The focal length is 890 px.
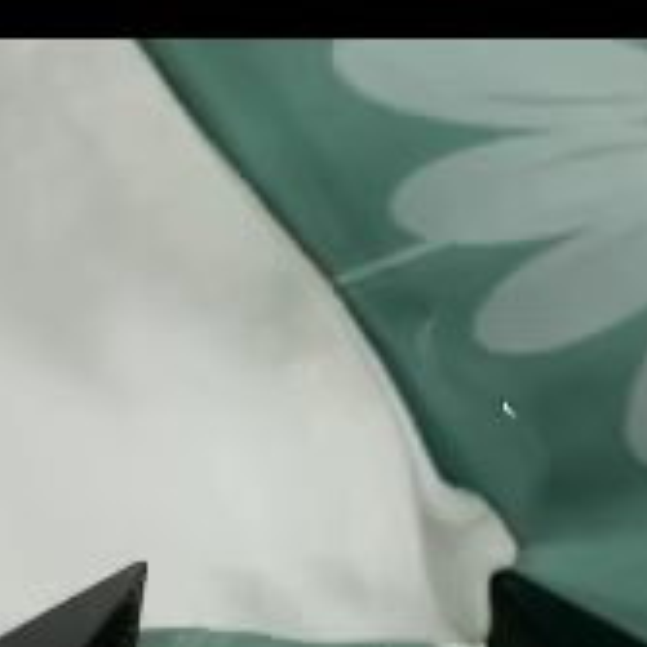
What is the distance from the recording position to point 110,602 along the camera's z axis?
163mm

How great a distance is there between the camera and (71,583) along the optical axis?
0.29 m

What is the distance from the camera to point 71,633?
0.15m

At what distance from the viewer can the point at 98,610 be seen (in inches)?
6.26

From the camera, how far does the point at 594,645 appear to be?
0.474 feet

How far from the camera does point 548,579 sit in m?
0.20

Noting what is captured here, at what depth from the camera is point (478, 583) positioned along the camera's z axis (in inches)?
8.35

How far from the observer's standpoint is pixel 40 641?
0.14 meters
